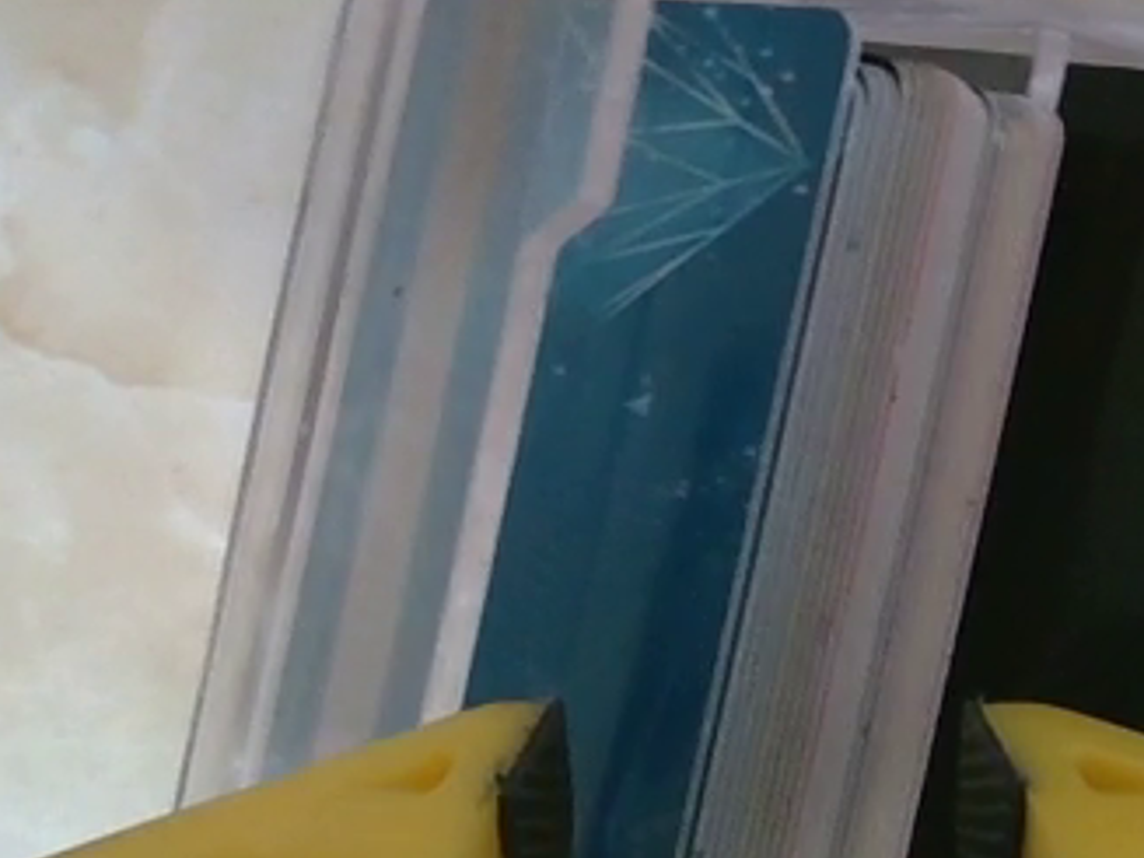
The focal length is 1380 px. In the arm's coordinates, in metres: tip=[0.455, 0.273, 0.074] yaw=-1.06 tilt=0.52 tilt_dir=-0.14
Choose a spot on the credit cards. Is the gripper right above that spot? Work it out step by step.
Credit cards: pixel (652, 446)
Spot straight below the gripper: (768, 770)
Offset right in the picture ≈ -0.006 m
Offset up in the picture ≈ 0.022 m
Picture right, in the arm's axes = (cos(yaw), sin(yaw)) = (cos(-1.06), sin(-1.06)) = (0.489, -0.872)
Picture up, in the arm's axes = (-sin(yaw), cos(yaw)) = (0.872, 0.489)
Move = offset right × picture right + offset up × picture up = -0.006 × (0.489, -0.872) + 0.022 × (0.872, 0.489) = (0.016, 0.016) m
Target = tip + move = (0.455, 0.273) + (0.016, 0.016) = (0.471, 0.289) m
Length of the move = √(0.016² + 0.016²) = 0.023 m
Lined up (within 0.02 m)? 0.023 ≥ 0.02, so no
